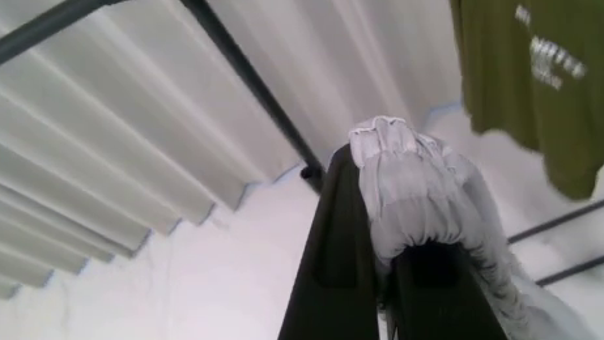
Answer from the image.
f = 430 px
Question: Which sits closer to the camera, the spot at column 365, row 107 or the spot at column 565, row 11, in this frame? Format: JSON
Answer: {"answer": "spot at column 565, row 11"}

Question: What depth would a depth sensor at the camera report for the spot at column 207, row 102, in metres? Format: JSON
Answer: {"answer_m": 1.40}

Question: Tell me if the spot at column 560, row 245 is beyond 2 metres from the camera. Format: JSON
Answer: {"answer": false}

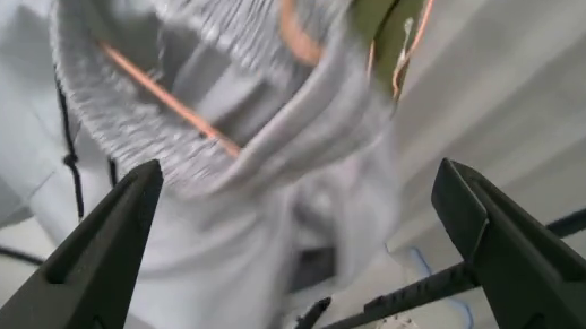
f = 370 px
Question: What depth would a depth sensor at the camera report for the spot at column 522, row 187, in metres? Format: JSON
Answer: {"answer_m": 1.04}

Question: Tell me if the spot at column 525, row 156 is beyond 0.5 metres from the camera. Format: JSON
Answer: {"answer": true}

